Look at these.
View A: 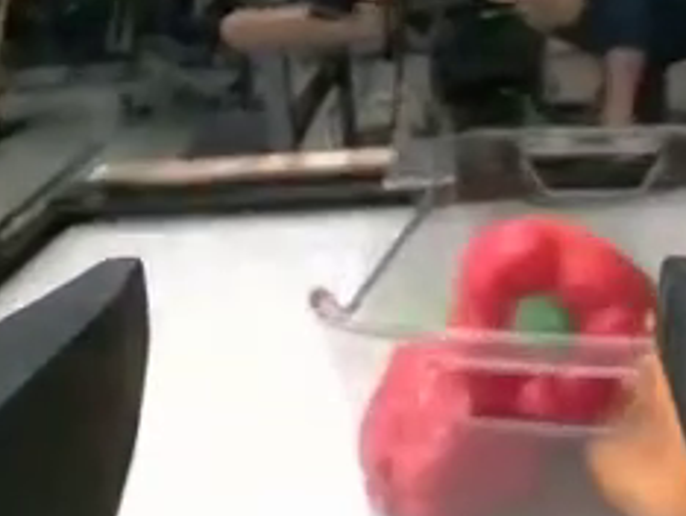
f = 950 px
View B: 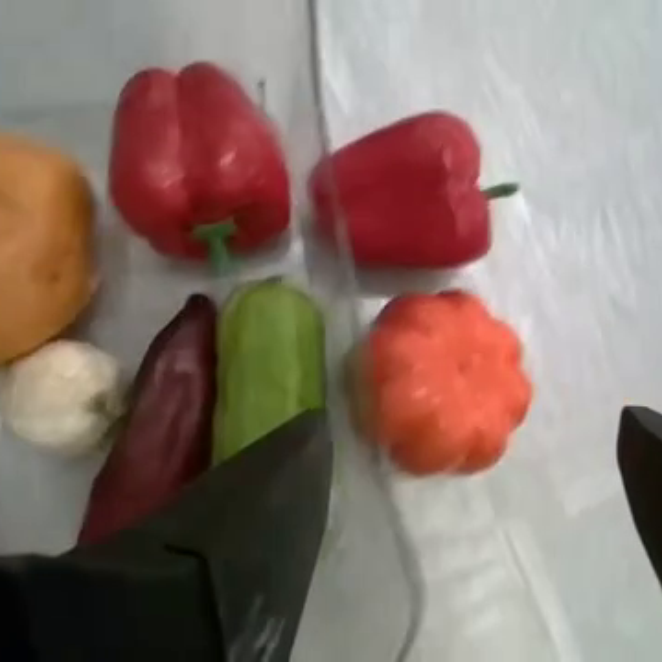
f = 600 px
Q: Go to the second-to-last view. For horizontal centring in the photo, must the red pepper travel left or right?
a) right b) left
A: b
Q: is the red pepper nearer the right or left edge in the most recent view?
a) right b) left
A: b
